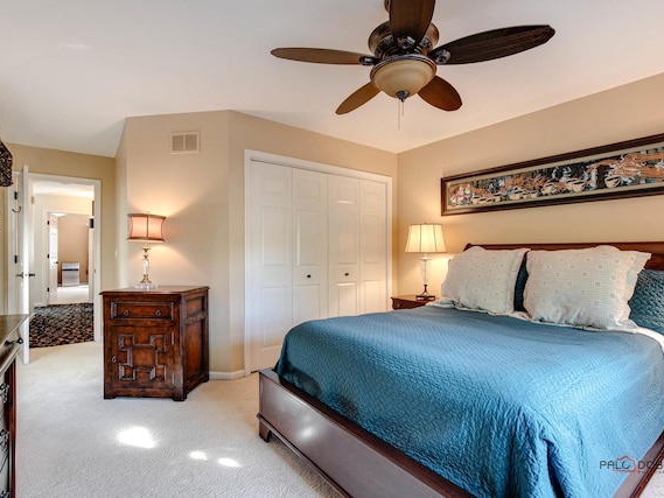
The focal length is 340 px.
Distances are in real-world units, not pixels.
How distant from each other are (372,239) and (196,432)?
2.69 meters

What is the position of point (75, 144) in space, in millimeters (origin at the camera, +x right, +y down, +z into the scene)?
(-2983, -1221, 4041)

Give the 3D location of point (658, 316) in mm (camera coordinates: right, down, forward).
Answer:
(1916, 397, 1966)

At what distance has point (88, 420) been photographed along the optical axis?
2.39 m

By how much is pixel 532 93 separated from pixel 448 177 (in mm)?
1140

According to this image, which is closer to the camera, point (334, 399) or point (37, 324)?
point (334, 399)

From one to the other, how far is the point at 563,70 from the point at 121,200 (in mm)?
4173

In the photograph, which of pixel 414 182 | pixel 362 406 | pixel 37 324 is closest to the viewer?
pixel 362 406

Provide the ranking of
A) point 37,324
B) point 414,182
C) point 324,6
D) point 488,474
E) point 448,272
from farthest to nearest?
point 37,324
point 414,182
point 448,272
point 324,6
point 488,474

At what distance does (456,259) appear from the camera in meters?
2.88

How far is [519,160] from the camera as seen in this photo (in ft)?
10.2

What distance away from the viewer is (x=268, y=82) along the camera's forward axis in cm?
259

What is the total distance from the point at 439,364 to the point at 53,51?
292 centimetres

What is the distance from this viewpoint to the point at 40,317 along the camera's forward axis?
19.9 feet

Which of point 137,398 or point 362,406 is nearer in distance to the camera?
point 362,406

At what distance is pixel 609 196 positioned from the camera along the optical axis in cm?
255

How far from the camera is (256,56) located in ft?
7.38

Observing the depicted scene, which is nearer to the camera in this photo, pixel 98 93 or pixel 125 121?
pixel 98 93

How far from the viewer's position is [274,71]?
7.98 feet

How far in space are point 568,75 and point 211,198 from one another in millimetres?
3000

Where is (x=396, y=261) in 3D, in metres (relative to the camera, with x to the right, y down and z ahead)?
(0.82, 0.16, 4.34)

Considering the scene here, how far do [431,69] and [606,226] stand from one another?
2006mm

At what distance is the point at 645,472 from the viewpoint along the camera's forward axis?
1.53 m
